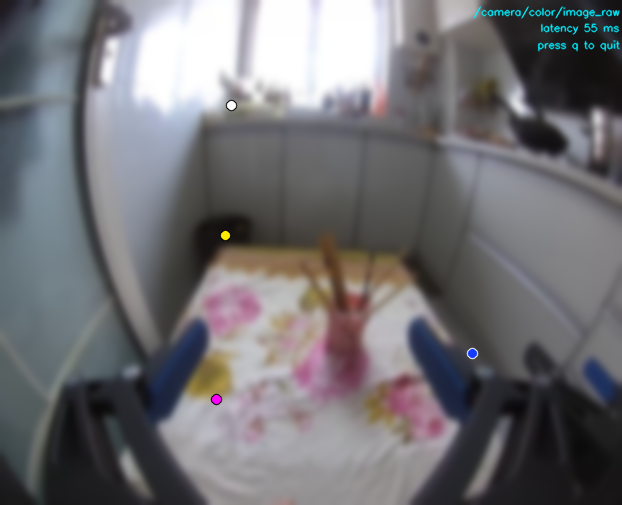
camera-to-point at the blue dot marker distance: 797 millimeters
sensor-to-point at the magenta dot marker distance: 341 millimeters
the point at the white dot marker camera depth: 1158 millimeters
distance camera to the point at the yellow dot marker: 991 millimeters
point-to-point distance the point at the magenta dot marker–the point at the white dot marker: 1386 millimeters
